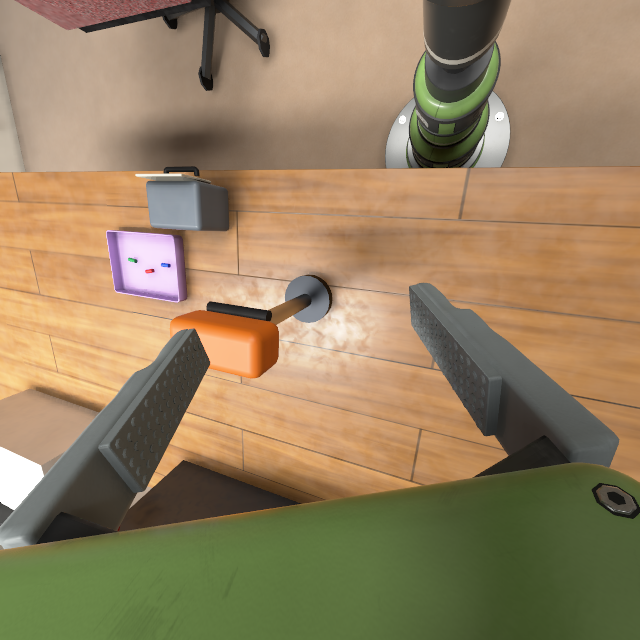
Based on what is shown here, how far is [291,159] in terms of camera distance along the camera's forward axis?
130.7 centimetres

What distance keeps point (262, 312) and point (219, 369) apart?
8.5 cm

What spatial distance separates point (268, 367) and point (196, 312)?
121mm

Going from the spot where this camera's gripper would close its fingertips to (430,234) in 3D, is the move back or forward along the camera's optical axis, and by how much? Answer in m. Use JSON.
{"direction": "forward", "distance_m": 0.373}

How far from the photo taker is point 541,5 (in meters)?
0.922

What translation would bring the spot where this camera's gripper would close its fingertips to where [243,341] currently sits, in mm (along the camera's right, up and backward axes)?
(-76, -20, -174)

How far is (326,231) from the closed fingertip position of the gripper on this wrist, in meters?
0.470

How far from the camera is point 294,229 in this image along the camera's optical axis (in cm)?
60.2

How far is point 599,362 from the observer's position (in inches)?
19.03

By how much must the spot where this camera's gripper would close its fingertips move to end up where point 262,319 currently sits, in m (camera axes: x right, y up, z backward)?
(-0.064, 0.004, -0.220)

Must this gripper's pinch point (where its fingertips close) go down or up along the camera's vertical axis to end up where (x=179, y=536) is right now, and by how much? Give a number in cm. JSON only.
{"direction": "down", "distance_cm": 2.9}

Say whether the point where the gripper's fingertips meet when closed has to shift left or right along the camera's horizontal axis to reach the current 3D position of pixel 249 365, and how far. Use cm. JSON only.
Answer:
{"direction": "left", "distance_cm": 7.1}

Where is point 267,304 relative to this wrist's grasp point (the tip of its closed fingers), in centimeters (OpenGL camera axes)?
(-11.2, 3.9, -52.4)

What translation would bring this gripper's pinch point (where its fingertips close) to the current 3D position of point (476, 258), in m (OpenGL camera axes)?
(0.277, 0.109, -0.359)

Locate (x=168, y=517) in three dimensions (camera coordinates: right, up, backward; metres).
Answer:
(-0.380, -0.496, -0.736)

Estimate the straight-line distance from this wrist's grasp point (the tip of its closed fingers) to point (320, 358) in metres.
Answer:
0.520

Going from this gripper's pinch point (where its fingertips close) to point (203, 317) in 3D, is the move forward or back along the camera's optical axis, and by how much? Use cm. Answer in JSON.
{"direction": "forward", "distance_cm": 21.3}

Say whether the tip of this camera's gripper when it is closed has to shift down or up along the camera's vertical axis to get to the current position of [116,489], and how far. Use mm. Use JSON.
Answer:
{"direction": "down", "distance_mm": 47}

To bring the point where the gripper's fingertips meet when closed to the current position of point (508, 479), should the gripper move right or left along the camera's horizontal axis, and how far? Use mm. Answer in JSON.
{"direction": "right", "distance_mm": 35}

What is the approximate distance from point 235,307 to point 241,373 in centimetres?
9.1
